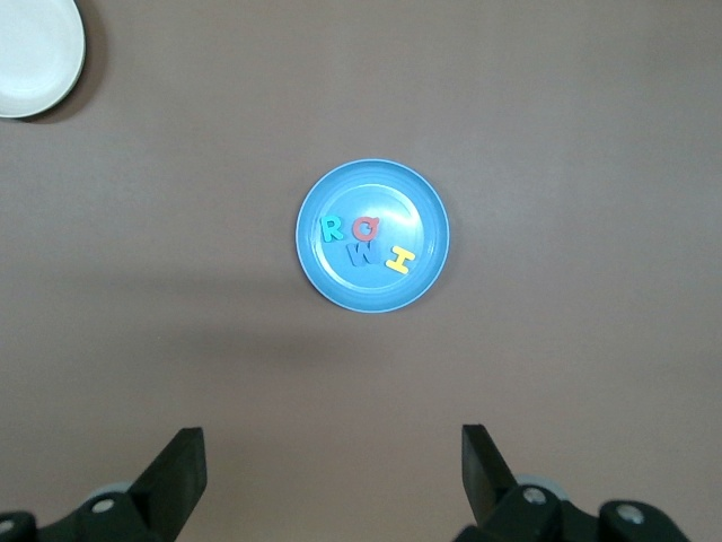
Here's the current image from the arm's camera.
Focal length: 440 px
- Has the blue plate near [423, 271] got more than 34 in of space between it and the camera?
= Nope.
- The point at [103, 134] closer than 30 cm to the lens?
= Nope.
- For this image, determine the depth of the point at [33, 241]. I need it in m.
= 0.594
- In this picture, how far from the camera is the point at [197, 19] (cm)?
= 56.3
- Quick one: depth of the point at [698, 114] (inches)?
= 22.2
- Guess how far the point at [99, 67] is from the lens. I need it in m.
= 0.571
